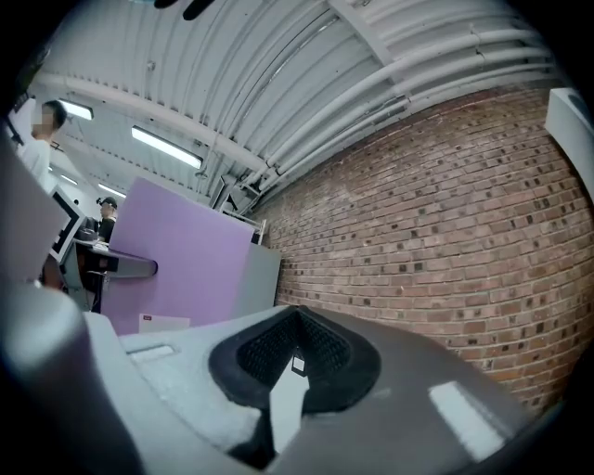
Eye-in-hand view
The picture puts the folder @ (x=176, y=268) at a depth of 0.19 m.
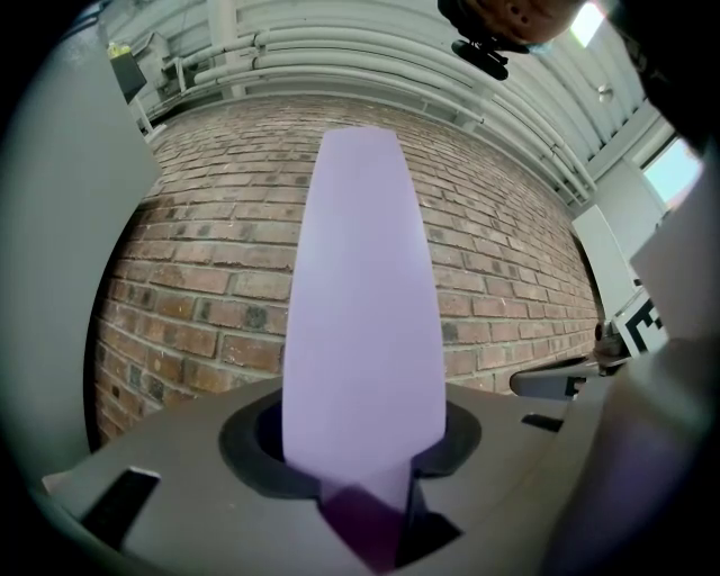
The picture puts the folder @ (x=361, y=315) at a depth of 0.06 m.
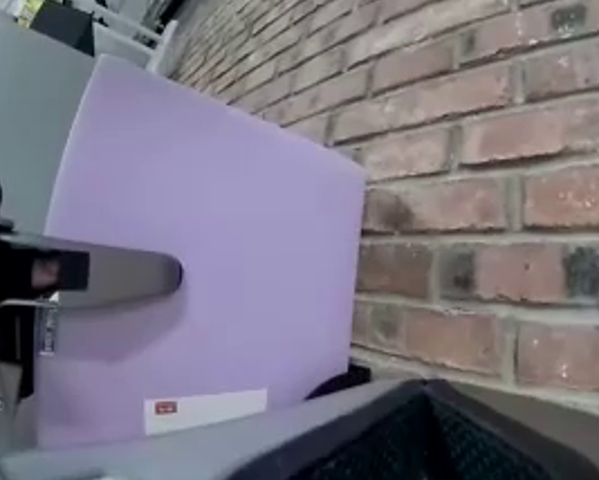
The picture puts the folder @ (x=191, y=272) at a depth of 0.24 m.
